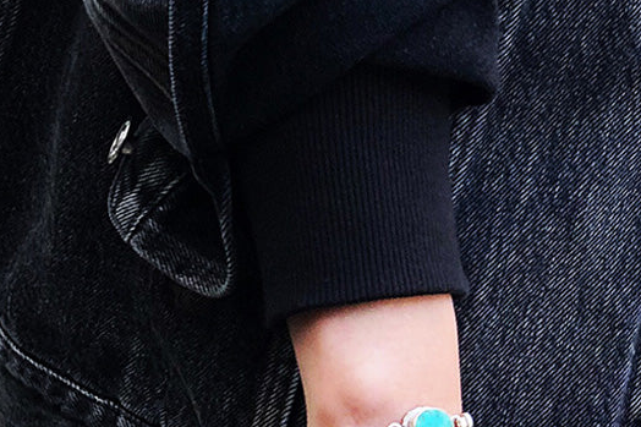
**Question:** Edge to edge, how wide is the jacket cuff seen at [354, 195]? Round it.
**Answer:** 8 cm

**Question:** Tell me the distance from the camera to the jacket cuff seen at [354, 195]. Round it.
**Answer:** 84 cm

